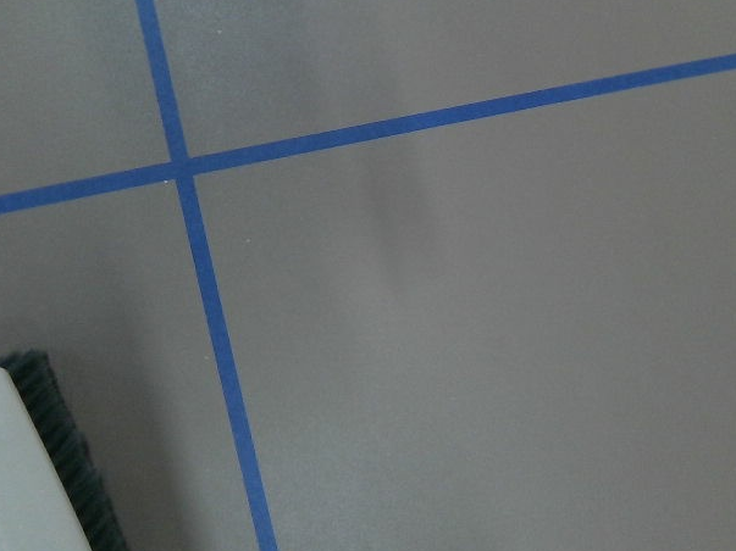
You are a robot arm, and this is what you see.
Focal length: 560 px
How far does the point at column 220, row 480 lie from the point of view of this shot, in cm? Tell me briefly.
It's about 32.0 centimetres away.
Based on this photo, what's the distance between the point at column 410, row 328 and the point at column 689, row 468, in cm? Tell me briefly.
They're about 20.2 centimetres apart.
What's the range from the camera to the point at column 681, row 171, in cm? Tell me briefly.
I'd say 36.3 centimetres.
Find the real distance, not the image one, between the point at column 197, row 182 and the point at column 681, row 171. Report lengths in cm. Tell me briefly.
They're about 30.1 centimetres apart.
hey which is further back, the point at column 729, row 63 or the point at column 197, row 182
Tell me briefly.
The more distant is the point at column 729, row 63.
